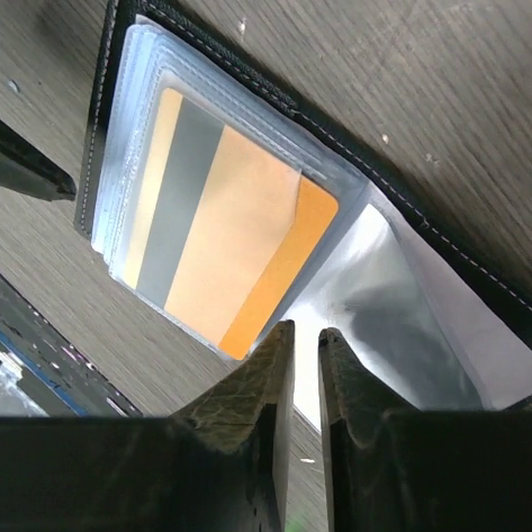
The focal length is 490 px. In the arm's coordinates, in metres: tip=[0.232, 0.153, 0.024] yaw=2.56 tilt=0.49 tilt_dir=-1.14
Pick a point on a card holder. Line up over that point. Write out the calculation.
Card holder: pixel (490, 328)
Spot straight below the gripper: (326, 302)
Error right in the picture ≈ 0.051 m
Error up in the picture ≈ 0.013 m (measured parallel to the ground, though from here the point appears below the landing spot)
Picture right, in the arm's axes = (cos(yaw), sin(yaw)) = (cos(2.56), sin(2.56)) = (-0.836, 0.549)
Picture up, in the arm's axes = (-sin(yaw), cos(yaw)) = (-0.549, -0.836)
Move = error right × picture right + error up × picture up = 0.051 × (-0.836, 0.549) + 0.013 × (-0.549, -0.836) = (-0.050, 0.017) m
New position = tip + move = (0.232, 0.153) + (-0.050, 0.017) = (0.182, 0.170) m
Distance to move = √((-0.050)² + 0.017²) = 0.053 m
Lined up to begin with (within 0.02 m)? 0.053 ≥ 0.02, so no
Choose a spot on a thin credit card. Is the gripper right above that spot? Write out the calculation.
Thin credit card: pixel (232, 214)
Spot straight below the gripper: (326, 302)
Error right in the picture ≈ -0.024 m
Error up in the picture ≈ 0.035 m
Picture right, in the arm's axes = (cos(yaw), sin(yaw)) = (cos(2.56), sin(2.56)) = (-0.836, 0.549)
Picture up, in the arm's axes = (-sin(yaw), cos(yaw)) = (-0.549, -0.836)
Move = error right × picture right + error up × picture up = -0.024 × (-0.836, 0.549) + 0.035 × (-0.549, -0.836) = (0.001, -0.042) m
New position = tip + move = (0.232, 0.153) + (0.001, -0.042) = (0.233, 0.111) m
Distance to move = √(0.001² + (-0.042)²) = 0.042 m
Lined up (within 0.02 m)? 0.042 ≥ 0.02, so no
